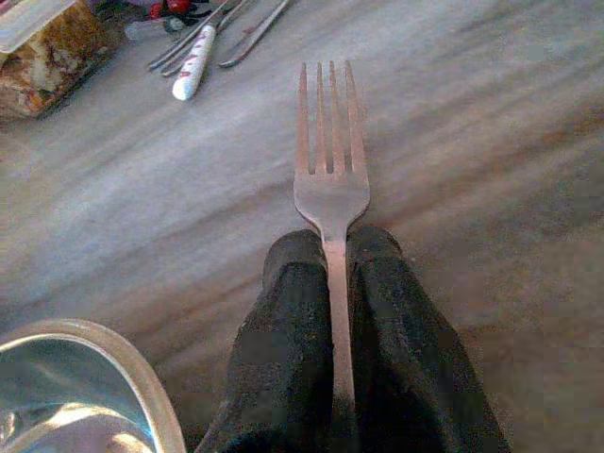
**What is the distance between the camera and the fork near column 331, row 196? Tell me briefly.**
11.9 centimeters from the camera.

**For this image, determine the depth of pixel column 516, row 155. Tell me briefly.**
About 10.6 centimeters from the camera.

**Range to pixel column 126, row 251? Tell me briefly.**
About 15.5 centimeters.

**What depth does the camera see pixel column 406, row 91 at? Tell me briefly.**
14.2 centimeters or so.

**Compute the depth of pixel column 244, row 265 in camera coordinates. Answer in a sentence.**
Its depth is about 12.2 centimeters.

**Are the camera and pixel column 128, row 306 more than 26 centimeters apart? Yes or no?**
No

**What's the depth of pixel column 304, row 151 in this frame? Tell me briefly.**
Estimated at 13.6 centimeters.

